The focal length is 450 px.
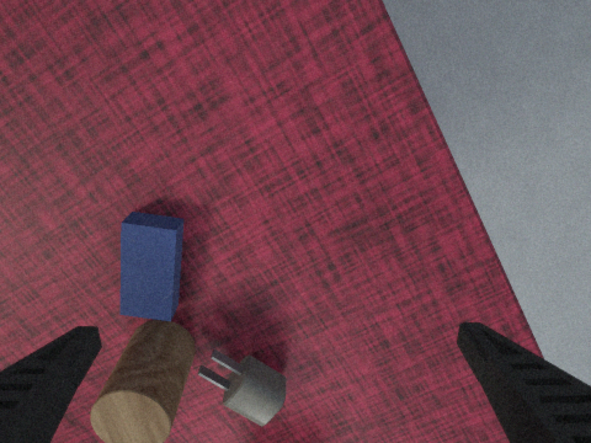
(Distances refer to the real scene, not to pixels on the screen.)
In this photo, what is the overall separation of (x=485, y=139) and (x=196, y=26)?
0.815 metres

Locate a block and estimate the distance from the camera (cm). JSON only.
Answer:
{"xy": [150, 265], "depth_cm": 20.8}

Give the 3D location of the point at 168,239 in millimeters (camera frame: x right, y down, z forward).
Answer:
(-59, 8, 203)

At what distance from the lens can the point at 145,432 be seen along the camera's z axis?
195 mm

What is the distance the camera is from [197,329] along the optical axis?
0.784ft

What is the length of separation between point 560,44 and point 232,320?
33.99 inches

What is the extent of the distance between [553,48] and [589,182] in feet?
0.927

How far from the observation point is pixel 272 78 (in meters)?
0.193

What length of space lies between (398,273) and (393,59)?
4.05 inches

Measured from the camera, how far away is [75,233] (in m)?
0.218

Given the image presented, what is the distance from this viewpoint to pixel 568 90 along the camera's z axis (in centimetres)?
85.0

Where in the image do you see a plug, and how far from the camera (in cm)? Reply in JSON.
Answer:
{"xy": [249, 387], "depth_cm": 22.4}

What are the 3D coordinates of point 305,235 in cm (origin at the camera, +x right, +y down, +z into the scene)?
(0.5, 0.7, 22.0)

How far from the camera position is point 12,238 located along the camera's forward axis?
21.9cm

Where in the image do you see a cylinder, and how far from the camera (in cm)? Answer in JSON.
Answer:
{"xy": [145, 385], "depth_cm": 19.2}

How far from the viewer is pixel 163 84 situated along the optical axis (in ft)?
0.634

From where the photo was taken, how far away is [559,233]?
3.135 ft
